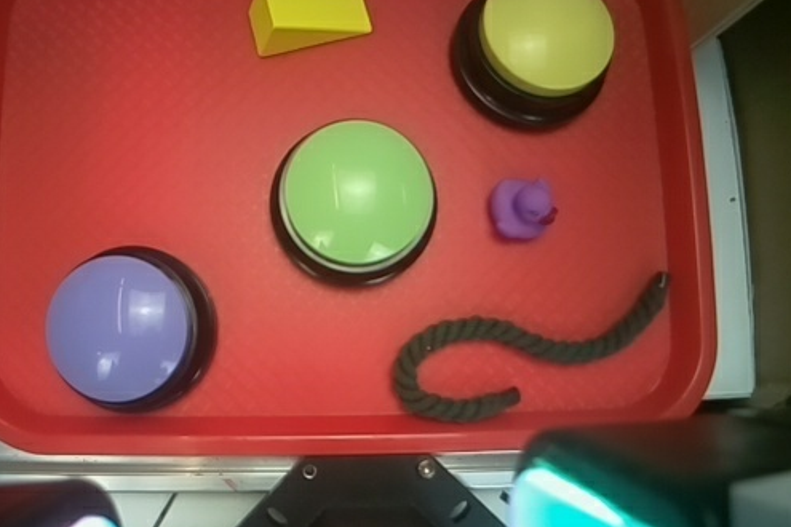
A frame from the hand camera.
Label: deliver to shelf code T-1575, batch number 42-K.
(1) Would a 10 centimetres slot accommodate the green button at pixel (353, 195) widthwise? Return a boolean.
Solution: true
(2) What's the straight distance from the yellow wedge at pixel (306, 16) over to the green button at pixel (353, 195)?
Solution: 11.0 centimetres
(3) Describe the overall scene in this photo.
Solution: A red tray holds three domed buttons with black bases, coloured green, yellow and purple-blue. A yellow wedge, a small purple duck and a dark twisted rope lie among them. Parts of a dark gripper show along the bottom edge.
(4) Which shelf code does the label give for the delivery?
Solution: The label gives shelf code T-1575.
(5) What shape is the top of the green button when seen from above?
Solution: The top of the green button is round.
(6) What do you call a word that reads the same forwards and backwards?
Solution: A palindrome
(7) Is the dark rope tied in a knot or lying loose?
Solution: The dark rope is lying loose, with no knot in it.
